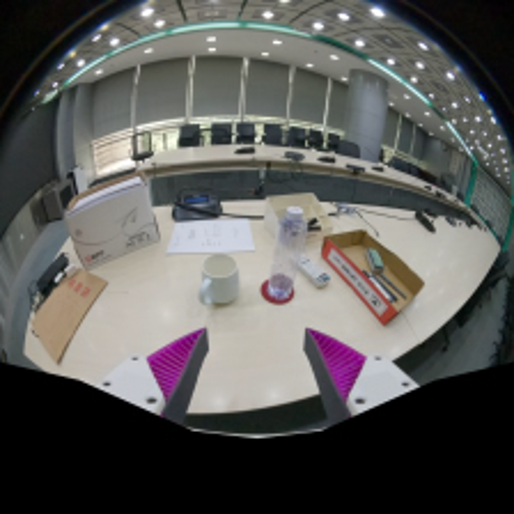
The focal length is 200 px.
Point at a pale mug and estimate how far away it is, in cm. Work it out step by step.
Position in the image: (219, 281)
Edge pixels: (219, 255), (219, 304)
Span in pixels = 304 - 255 = 49 px
Actual span ≈ 11.3 cm
Distance = focal length * actual span / span in pixels = 200 * 11.3 / 49 = 46.1 cm
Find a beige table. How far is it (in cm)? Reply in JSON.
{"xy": [161, 310], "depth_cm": 44.4}
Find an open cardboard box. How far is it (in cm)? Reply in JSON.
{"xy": [375, 274], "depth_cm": 59.3}
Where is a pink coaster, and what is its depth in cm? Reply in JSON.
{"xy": [267, 294], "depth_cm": 51.4}
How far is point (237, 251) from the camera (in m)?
0.644
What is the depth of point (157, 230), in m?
0.635
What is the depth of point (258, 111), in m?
4.329
